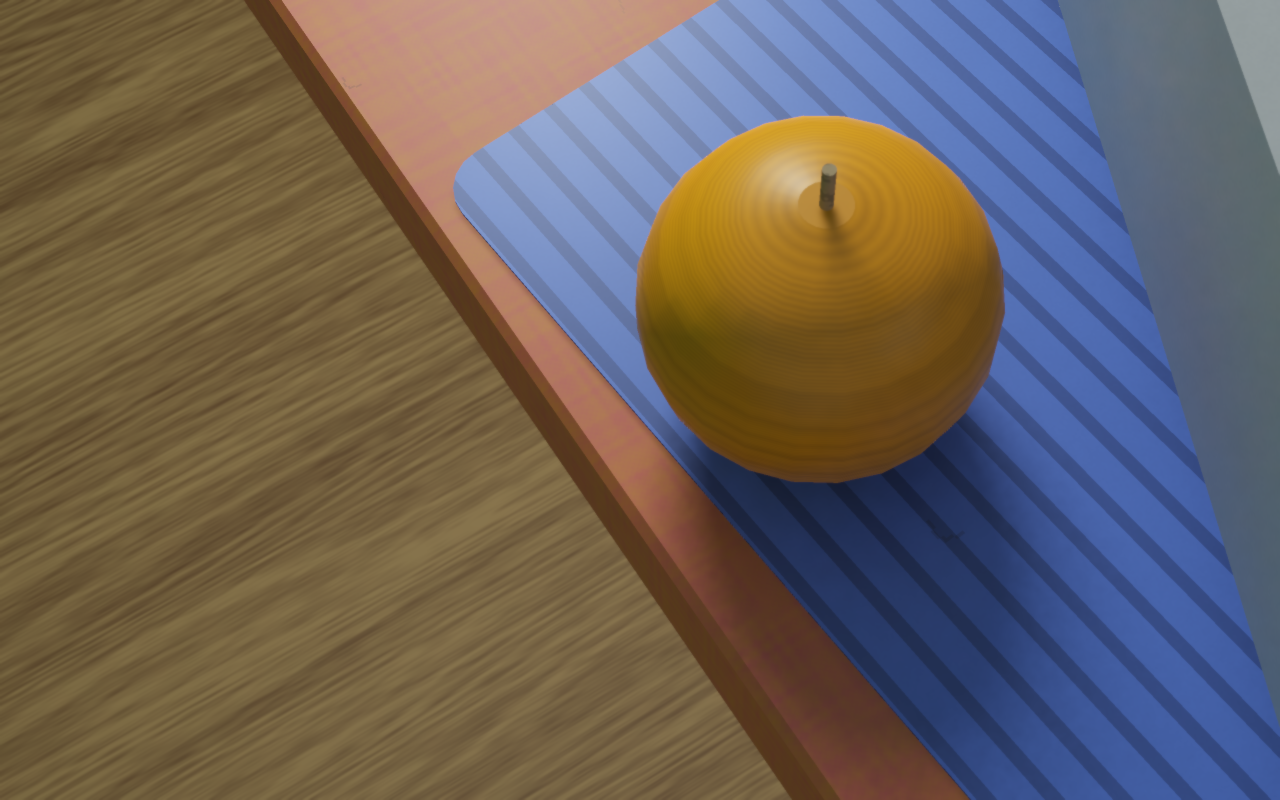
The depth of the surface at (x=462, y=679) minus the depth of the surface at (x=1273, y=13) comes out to 873 millimetres.
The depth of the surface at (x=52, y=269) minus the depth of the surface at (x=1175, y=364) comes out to 983 millimetres.
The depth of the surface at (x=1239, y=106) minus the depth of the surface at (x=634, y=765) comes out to -844 millimetres.
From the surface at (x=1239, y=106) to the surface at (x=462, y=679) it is 929 millimetres.
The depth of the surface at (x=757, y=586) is 350 millimetres.
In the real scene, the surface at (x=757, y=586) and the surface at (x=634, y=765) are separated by 829 millimetres, point to point.
